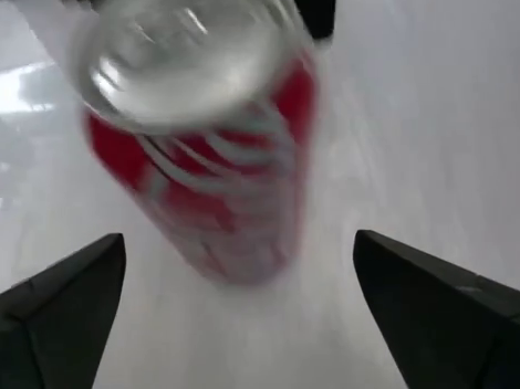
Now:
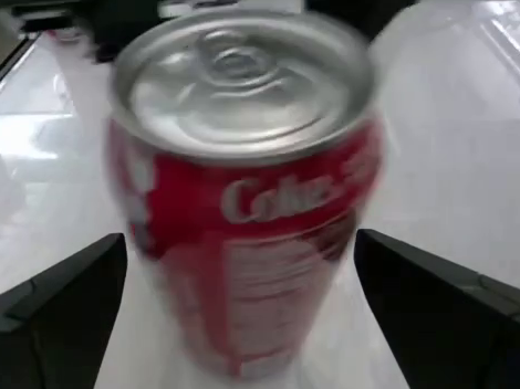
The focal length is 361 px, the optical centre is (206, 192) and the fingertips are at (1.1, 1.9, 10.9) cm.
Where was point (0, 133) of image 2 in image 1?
out of view
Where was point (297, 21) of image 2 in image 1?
out of view
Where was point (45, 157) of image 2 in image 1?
[41, 109]
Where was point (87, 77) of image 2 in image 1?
[56, 20]
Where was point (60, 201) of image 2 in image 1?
[66, 152]
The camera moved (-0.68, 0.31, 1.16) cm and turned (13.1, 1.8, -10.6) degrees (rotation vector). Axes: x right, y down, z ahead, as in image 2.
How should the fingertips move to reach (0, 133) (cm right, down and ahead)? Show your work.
Same point in image 1: out of view, so can't triangulate
Depth by eye ≈ 27.5 cm
Right of the camera ≈ -15.8 cm
Down from the camera ≈ -4.6 cm
From the fingertips = (right, down, depth) - fingertips = (-15.8, -4.6, 27.5) - (1.1, 1.9, 10.9) = (-16.9, -6.5, 16.6) cm
Between the fingers? no
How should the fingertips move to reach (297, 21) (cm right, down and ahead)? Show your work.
Same point in image 1: out of view, so can't triangulate
Depth by eye ≈ 8.9 cm
Right of the camera = (x - centre x) * depth / focal length = (297 - 206) * 8.9 / 361 = 2.2 cm
Down from the camera = (y - centre y) * depth / focal length = (21 - 192) * 8.9 / 361 = -4.2 cm
From the fingertips = (right, down, depth) - fingertips = (2.2, -4.2, 8.9) - (1.1, 1.9, 10.9) = (1.1, -6.1, -2.0) cm
Between the fingers? no
